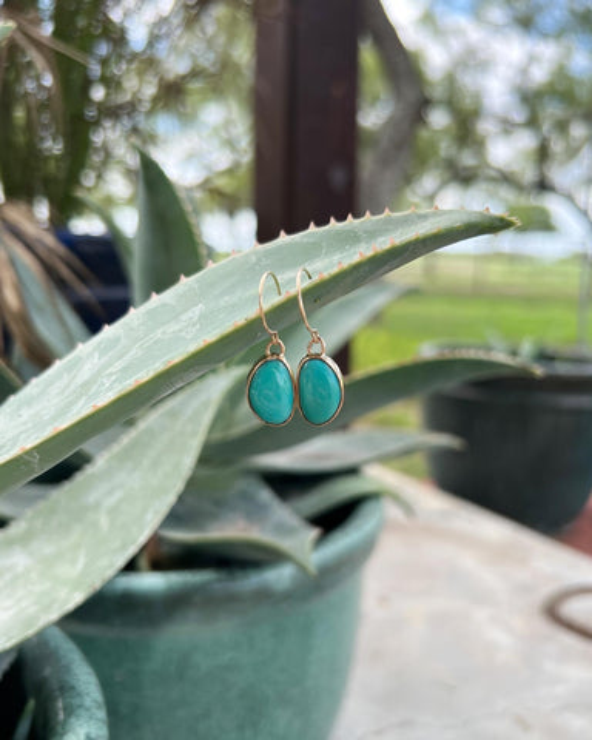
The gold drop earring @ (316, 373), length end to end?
About 36 mm

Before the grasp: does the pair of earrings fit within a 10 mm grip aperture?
No

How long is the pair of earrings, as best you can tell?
About 34 mm

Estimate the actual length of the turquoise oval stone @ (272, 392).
About 14 mm

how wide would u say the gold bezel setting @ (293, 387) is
About 11 mm

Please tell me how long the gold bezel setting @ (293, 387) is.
About 16 mm

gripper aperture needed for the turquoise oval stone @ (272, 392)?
About 10 mm

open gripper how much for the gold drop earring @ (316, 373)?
About 10 mm

